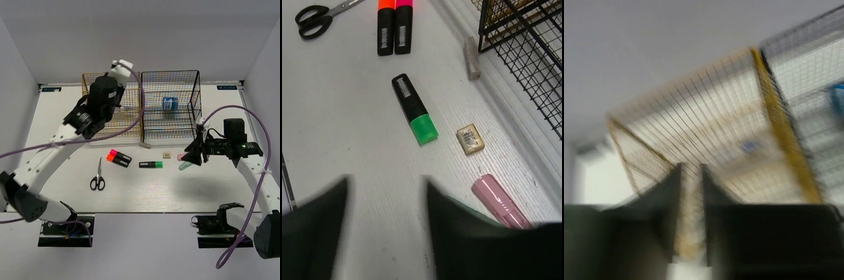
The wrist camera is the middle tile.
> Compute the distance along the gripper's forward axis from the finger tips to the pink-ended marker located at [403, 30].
28.1 cm
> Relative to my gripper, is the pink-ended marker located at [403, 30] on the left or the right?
right
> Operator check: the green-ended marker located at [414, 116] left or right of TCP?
right
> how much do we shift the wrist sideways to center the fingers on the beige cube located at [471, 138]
right 9.5 cm
